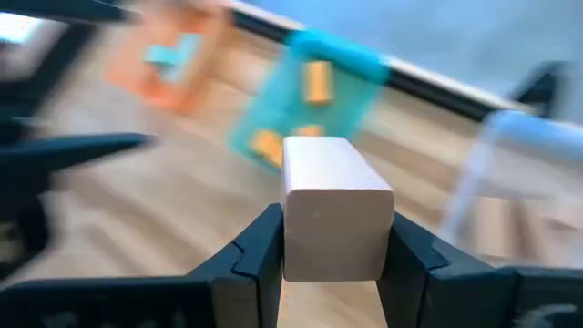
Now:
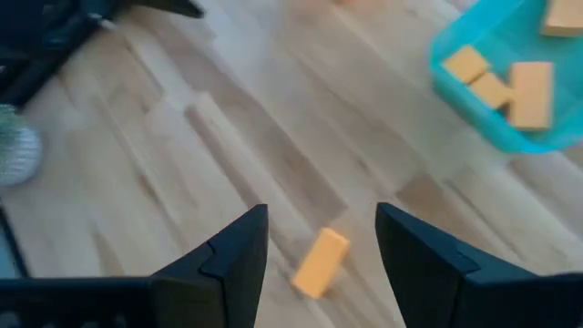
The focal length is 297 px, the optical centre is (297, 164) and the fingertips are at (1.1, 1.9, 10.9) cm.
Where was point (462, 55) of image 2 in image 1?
[259, 135]
